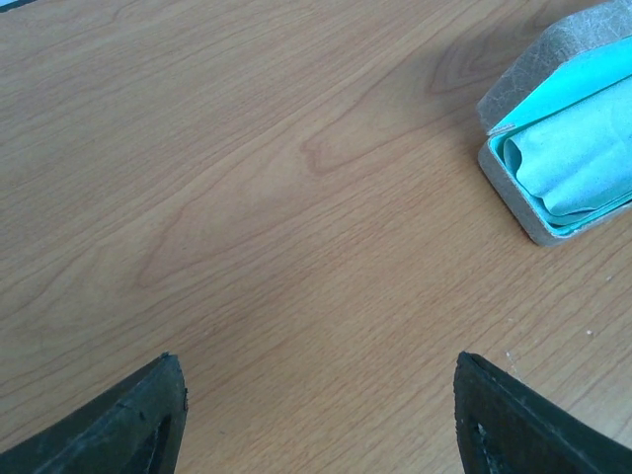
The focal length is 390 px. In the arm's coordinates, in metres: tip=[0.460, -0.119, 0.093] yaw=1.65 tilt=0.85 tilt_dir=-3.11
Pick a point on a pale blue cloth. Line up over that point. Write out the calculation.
Pale blue cloth: pixel (568, 148)
Where the gripper would land: (308, 392)
Offset right in the picture ~ 0.144 m
Offset up in the picture ~ 0.127 m
Picture right, in the arm's axes = (cos(yaw), sin(yaw)) = (cos(1.65), sin(1.65)) = (-0.079, 0.997)
Picture up, in the arm's axes = (-sin(yaw), cos(yaw)) = (-0.997, -0.079)
Move = offset right * picture right + offset up * picture up = 0.144 * (-0.079, 0.997) + 0.127 * (-0.997, -0.079) = (-0.138, 0.134) m
Goal = tip + move = (0.460, -0.119) + (-0.138, 0.134) = (0.322, 0.015) m
Distance to move = sqrt((-0.138)**2 + 0.134**2) = 0.192 m
Lined up before the move (within 0.02 m)? 0.192 >= 0.02, so no
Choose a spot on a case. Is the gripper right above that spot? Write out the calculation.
Case: pixel (513, 197)
Where the gripper would land: (308, 392)
Offset right in the picture ~ 0.105 m
Offset up in the picture ~ 0.094 m
Picture right, in the arm's axes = (cos(yaw), sin(yaw)) = (cos(1.65), sin(1.65)) = (-0.079, 0.997)
Picture up, in the arm's axes = (-sin(yaw), cos(yaw)) = (-0.997, -0.079)
Move = offset right * picture right + offset up * picture up = 0.105 * (-0.079, 0.997) + 0.094 * (-0.997, -0.079) = (-0.102, 0.097) m
Goal = tip + move = (0.460, -0.119) + (-0.102, 0.097) = (0.358, -0.022) m
Distance to move = sqrt((-0.102)**2 + 0.097**2) = 0.141 m
Lined up (within 0.02 m)? 0.141 >= 0.02, so no
